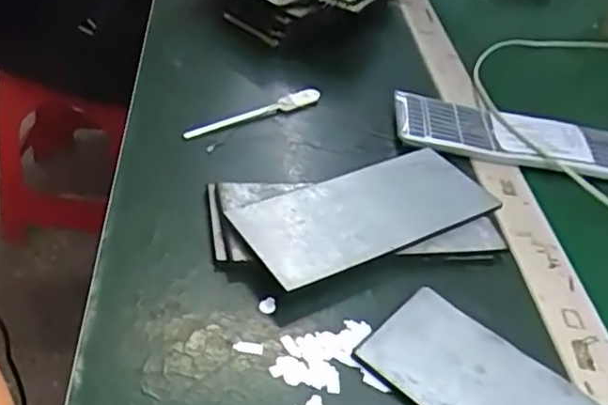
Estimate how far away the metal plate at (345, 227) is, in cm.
47.2
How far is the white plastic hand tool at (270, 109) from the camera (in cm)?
58.3
